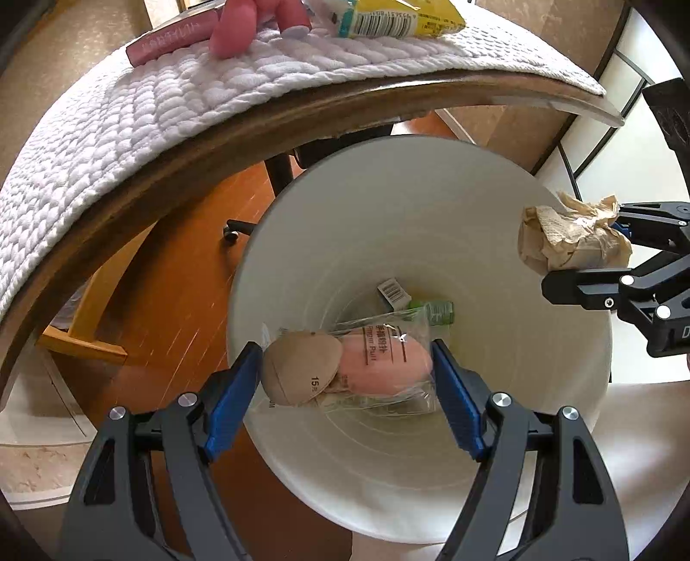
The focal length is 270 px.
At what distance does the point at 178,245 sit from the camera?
933 millimetres

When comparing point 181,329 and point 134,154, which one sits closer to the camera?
point 134,154

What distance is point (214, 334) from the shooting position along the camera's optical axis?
83.2cm

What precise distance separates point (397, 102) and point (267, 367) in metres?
0.105

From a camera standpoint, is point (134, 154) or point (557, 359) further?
point (557, 359)

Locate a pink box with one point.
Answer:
(172, 36)

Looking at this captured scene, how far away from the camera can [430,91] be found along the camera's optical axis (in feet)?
0.205

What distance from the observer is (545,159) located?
863mm

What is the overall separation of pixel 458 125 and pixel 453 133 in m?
0.069

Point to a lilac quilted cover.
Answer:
(129, 116)

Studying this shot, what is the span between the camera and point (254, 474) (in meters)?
0.679

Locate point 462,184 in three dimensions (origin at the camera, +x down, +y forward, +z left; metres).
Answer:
(-0.064, 0.153, -0.080)

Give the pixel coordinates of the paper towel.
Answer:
(569, 241)

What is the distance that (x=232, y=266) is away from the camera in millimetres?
913

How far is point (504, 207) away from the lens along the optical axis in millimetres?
159

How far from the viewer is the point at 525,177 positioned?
135 mm

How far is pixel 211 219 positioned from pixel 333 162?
3.352 feet

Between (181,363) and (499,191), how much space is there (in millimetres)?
995

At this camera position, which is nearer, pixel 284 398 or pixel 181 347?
pixel 284 398

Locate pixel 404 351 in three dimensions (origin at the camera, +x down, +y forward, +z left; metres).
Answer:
(0.026, 0.098, -0.024)

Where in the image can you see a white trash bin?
[388,207]
